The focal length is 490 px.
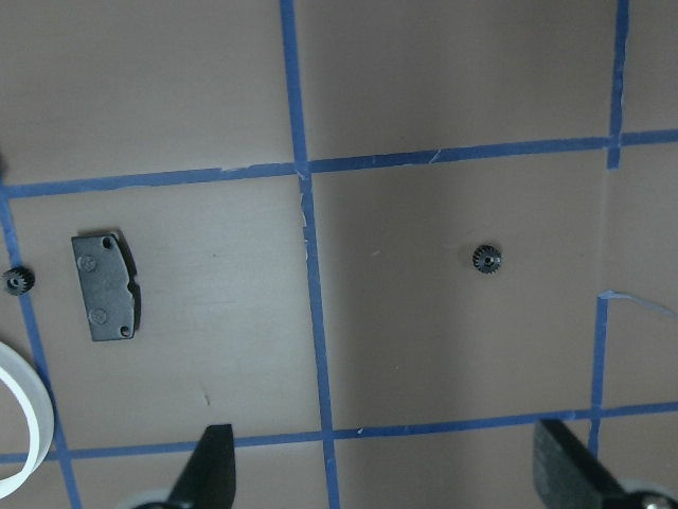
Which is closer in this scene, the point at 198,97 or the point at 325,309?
the point at 198,97

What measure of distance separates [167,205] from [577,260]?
1.100 ft

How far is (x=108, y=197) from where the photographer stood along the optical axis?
38.6cm

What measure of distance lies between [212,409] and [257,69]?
28.9cm

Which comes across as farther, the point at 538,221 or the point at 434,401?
the point at 434,401

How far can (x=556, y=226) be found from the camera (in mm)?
397

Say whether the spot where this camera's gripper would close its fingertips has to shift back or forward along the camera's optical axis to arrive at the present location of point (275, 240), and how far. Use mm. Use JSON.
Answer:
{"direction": "forward", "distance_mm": 237}

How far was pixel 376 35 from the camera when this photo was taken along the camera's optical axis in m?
0.36

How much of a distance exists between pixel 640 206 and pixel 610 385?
0.16 meters

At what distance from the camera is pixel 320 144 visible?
0.38m

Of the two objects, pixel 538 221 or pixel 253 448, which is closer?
pixel 538 221

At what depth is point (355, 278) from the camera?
0.41 m

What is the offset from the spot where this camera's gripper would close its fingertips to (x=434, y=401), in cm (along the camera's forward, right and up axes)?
(27.8, 7.0, -7.2)

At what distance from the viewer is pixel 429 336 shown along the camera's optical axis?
0.42 metres

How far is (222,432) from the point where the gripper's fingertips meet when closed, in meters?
0.05

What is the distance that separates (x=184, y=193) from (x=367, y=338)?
0.19 meters

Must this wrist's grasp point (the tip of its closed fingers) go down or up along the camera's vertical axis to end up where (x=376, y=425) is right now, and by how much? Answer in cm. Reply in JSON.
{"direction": "down", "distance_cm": 9.5}

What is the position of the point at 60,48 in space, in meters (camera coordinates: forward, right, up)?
(0.358, -0.205, 0.152)

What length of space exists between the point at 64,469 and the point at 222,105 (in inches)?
14.20

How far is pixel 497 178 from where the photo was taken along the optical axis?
1.267 feet

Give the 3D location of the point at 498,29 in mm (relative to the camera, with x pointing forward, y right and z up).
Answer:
(358, 114, 166)

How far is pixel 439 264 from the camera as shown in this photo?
404 millimetres

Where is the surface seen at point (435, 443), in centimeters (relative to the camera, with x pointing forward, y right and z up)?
(45.0, 8.6, -17.1)

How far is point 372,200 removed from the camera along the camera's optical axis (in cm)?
39.0

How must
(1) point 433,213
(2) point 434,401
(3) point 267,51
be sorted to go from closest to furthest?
1. (3) point 267,51
2. (1) point 433,213
3. (2) point 434,401

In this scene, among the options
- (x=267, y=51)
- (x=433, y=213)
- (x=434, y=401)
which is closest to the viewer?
(x=267, y=51)

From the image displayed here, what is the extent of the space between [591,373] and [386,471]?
20.4 cm
